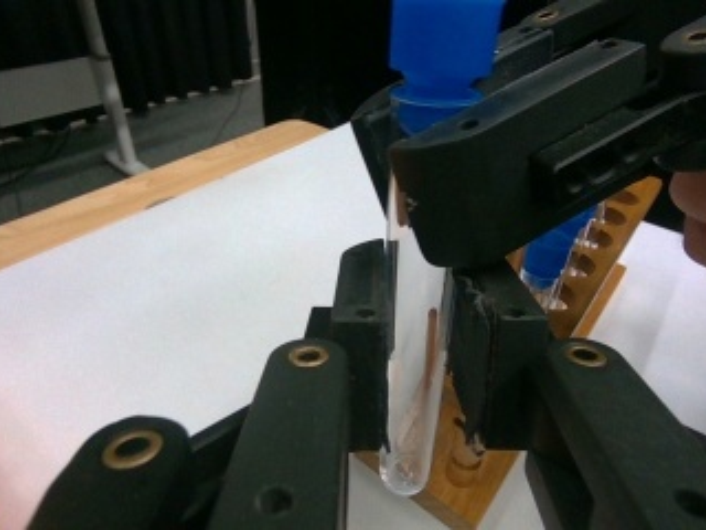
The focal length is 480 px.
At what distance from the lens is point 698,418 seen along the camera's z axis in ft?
0.87

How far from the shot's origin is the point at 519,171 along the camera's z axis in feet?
0.24

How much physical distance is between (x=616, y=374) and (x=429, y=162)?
3.9 centimetres

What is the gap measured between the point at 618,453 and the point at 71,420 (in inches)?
10.75

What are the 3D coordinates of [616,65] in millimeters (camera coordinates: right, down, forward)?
(39, -30, 69)

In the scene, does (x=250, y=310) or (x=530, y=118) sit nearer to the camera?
(x=530, y=118)

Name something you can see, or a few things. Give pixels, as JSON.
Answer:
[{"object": "clear test tube", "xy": [418, 374]}]

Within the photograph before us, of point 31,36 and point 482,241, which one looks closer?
point 482,241

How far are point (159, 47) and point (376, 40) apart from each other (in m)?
1.39

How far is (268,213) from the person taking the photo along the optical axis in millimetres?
418

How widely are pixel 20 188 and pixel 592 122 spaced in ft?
6.46

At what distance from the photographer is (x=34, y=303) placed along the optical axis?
319 millimetres

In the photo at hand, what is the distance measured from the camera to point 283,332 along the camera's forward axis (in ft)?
1.01

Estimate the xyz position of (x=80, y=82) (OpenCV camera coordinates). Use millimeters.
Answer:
(-868, -582, 1559)

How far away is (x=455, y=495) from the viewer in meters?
0.21

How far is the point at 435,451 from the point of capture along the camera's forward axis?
0.23 metres

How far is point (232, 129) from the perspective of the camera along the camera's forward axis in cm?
210.6

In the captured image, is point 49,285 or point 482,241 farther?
point 49,285
